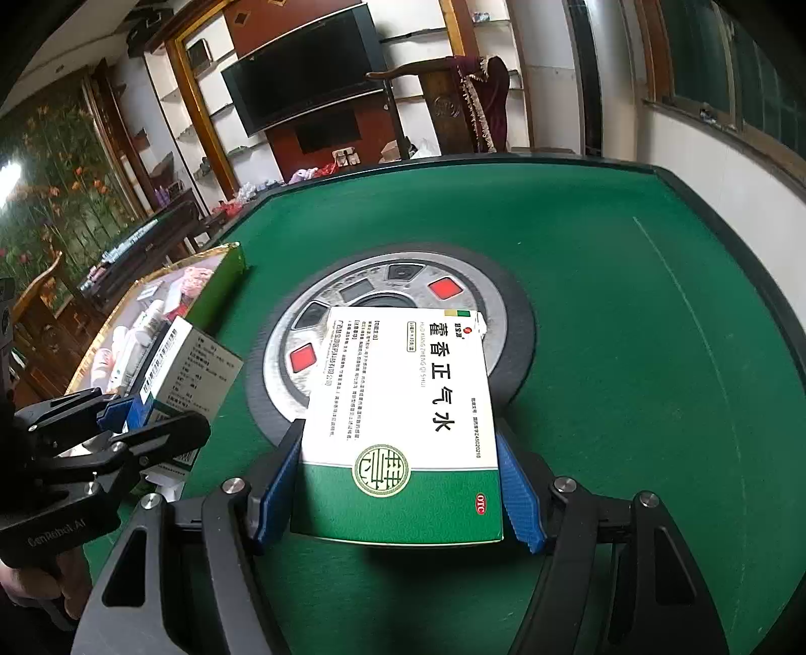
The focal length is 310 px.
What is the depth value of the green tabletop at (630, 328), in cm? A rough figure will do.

18 cm

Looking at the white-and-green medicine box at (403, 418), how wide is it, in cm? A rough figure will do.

7 cm

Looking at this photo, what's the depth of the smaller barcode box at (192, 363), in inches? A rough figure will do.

5 in

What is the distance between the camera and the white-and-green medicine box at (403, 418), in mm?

109 mm

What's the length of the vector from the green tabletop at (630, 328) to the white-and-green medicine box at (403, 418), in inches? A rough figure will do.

7 in

